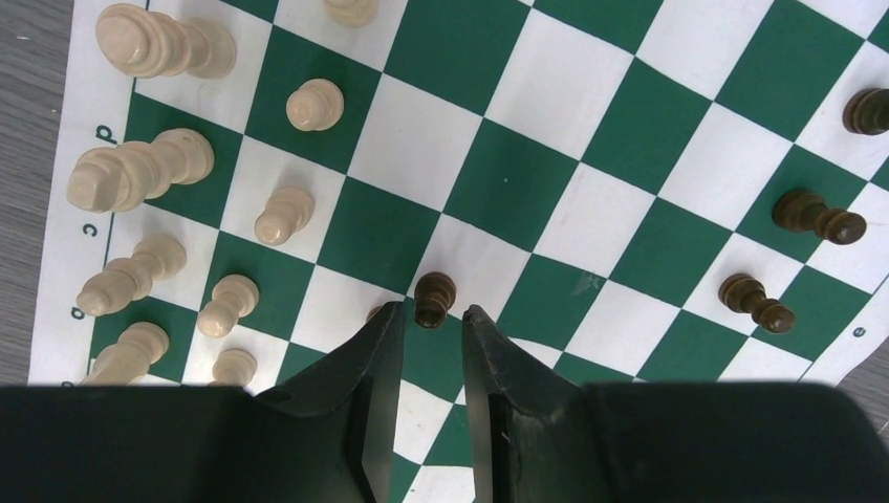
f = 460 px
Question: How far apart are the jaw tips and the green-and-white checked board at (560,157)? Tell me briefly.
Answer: roughly 72 millimeters

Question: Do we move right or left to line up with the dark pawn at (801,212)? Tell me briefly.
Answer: The dark pawn at (801,212)? right.

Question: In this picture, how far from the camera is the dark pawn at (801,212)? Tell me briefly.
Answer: The depth is 165 millimeters.

